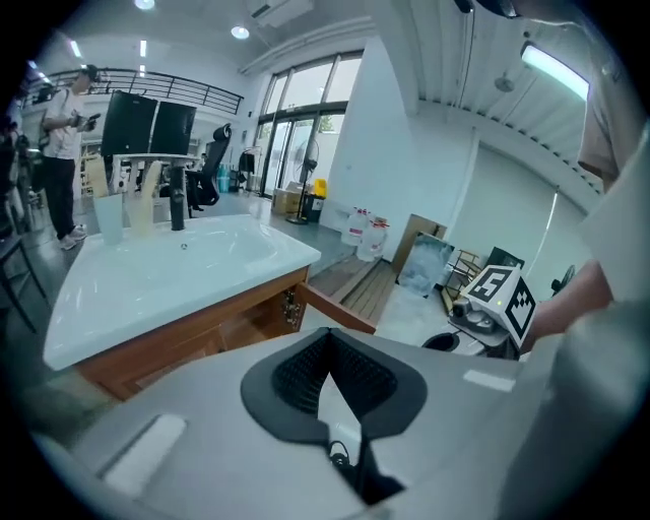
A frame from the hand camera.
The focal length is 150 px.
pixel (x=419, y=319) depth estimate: 1380 mm
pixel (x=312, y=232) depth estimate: 2322 mm
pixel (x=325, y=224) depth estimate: 2837 mm
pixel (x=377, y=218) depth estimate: 2469 mm
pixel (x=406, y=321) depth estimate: 1314 mm
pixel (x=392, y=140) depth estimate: 2019 mm
